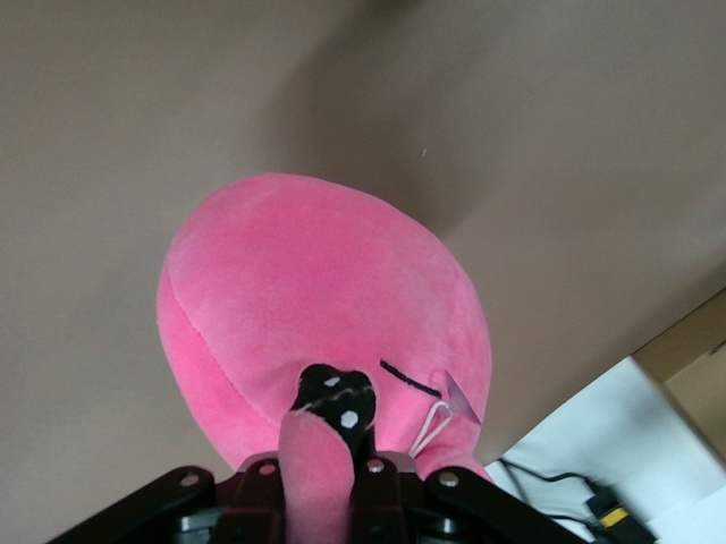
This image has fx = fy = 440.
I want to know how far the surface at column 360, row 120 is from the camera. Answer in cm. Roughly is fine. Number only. 41
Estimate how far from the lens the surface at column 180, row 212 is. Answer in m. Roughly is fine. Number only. 0.43
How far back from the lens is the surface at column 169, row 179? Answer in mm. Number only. 419
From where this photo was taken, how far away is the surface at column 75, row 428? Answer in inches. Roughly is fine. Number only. 20
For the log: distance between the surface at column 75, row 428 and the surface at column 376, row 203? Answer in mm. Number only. 457
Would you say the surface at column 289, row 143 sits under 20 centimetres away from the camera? No
